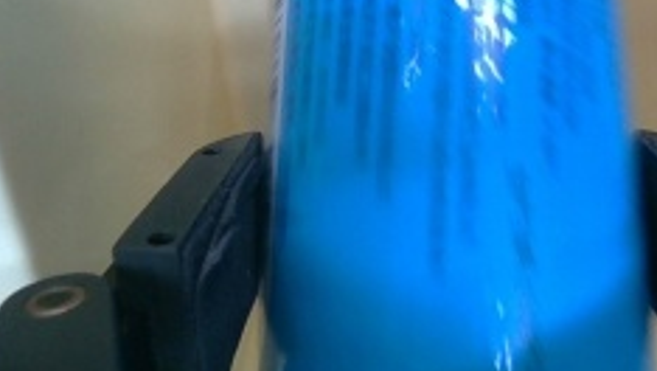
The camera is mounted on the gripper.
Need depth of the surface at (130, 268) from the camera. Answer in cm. The surface at (130, 268) sits about 7.1 cm away.
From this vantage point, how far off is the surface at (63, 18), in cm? Roughly 11.2 cm from the viewpoint.
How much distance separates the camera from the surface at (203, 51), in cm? The surface at (203, 51) sits about 20.1 cm away.
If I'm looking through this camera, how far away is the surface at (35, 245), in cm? 9.7 cm or so.
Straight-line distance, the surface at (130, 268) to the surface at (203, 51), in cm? It's about 14.2 cm.
